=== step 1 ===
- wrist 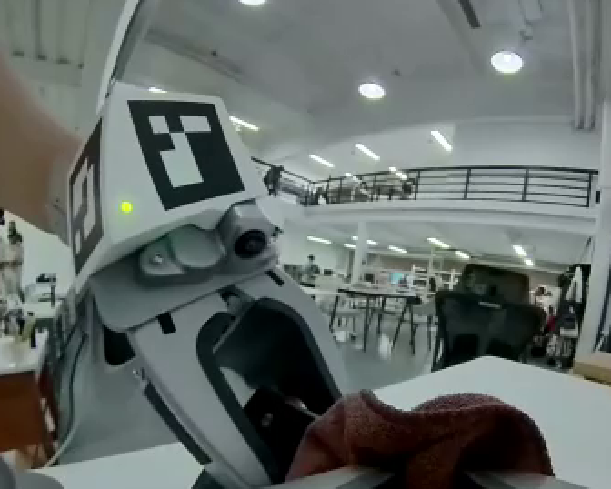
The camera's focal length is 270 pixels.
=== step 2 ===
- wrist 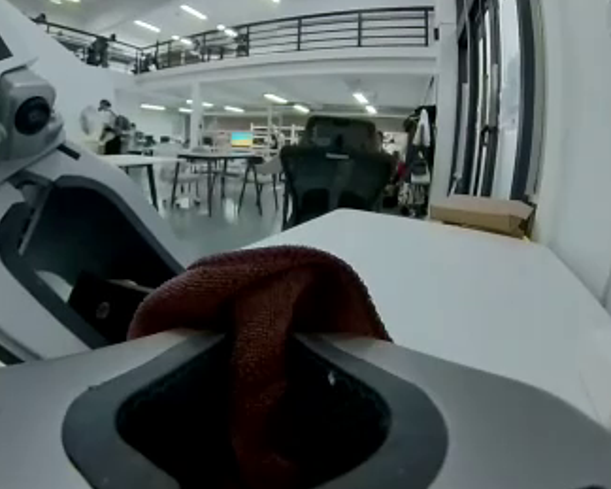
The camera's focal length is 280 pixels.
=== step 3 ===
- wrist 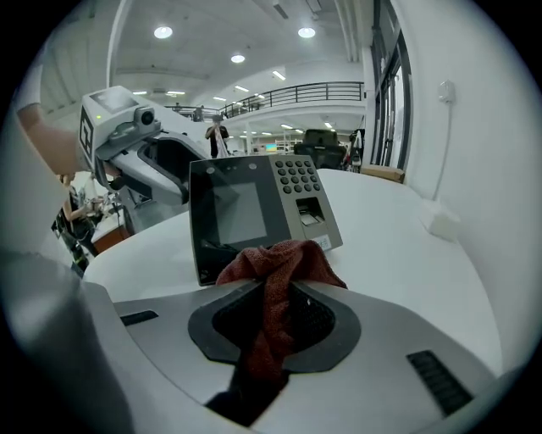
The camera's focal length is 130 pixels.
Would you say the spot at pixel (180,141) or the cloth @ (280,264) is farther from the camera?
The spot at pixel (180,141).
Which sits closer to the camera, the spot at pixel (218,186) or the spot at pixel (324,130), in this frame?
The spot at pixel (218,186).
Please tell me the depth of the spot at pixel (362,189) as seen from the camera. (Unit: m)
0.46 m.
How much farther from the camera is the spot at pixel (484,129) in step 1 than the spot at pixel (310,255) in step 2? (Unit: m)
4.82 m.
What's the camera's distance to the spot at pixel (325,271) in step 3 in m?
0.10 m.
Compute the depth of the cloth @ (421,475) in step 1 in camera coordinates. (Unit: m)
0.07 m.
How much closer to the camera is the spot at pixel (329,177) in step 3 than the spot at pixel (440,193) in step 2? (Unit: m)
3.52 m.
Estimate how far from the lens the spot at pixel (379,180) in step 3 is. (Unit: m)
0.65 m.
